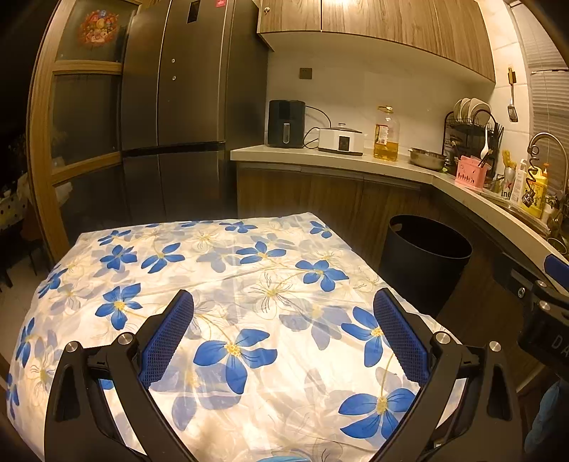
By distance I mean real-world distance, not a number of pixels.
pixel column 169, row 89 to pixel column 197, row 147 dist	35 centimeters.
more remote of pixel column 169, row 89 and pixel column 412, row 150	Pixel column 412, row 150.
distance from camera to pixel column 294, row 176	100 centimeters.
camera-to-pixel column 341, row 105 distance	127 centimeters.
